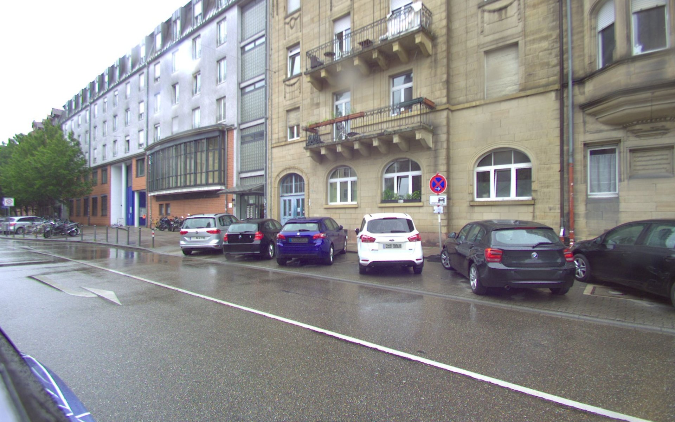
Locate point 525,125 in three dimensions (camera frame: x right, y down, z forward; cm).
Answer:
(671, -287, 1219)

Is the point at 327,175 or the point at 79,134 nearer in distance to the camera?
the point at 327,175

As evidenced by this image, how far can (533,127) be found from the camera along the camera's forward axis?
12.0 meters

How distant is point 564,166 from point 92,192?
4463cm

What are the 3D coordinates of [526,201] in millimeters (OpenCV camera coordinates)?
(6682, -277, 12090)

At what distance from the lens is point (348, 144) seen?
15866mm

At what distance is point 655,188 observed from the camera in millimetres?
9979

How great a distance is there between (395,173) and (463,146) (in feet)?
10.1

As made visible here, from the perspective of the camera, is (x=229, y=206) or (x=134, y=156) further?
(x=134, y=156)

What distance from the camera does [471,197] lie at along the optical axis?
43.8 ft

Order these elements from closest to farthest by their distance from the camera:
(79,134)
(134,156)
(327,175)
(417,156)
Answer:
(417,156), (327,175), (134,156), (79,134)

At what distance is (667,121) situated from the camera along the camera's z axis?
9680 mm

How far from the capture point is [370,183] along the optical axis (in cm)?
1594

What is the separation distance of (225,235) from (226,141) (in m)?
13.9

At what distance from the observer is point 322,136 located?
17.9m

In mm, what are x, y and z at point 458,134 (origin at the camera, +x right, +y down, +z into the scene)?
(4929, -2870, 13696)

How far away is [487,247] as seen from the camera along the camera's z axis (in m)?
6.50

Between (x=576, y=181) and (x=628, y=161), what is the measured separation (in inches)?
53.9

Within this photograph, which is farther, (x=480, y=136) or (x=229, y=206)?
(x=229, y=206)

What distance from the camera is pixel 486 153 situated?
13164 mm

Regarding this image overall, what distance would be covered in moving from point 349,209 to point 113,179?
117 ft

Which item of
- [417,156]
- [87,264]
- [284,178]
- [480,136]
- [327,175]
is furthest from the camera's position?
[284,178]

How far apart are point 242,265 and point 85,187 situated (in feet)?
121
